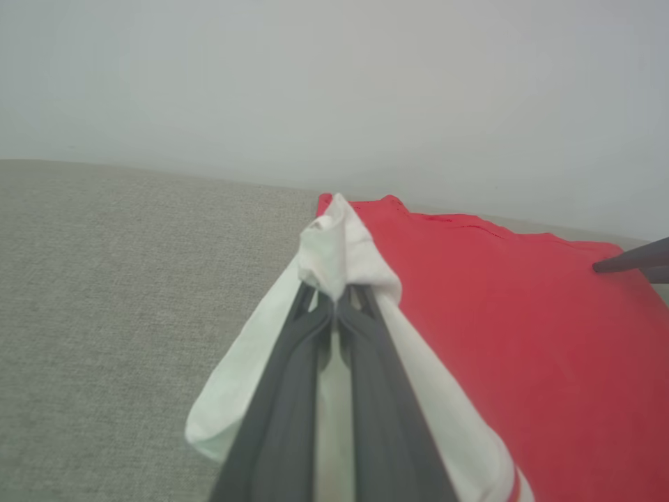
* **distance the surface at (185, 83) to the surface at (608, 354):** 55.7cm
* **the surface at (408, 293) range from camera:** 26.2cm
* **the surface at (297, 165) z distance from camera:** 53.8cm
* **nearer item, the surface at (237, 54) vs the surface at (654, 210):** the surface at (237, 54)
